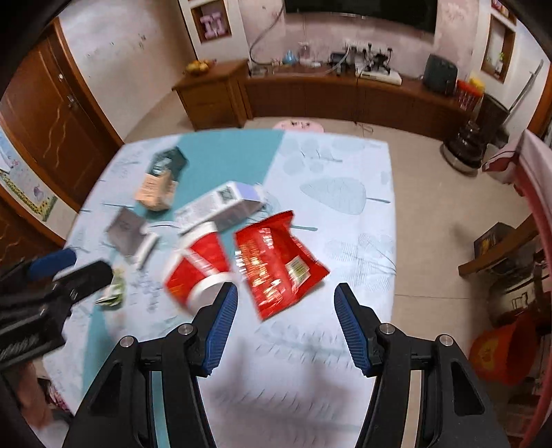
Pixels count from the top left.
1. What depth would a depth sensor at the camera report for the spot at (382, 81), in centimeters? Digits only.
102.6
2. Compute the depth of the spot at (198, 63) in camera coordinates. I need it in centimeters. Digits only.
107.2
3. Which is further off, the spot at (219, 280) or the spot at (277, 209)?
spot at (277, 209)
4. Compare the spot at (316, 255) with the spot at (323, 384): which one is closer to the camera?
spot at (323, 384)
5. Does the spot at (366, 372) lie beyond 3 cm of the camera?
yes
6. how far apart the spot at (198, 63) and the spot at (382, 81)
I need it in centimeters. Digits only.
128.7
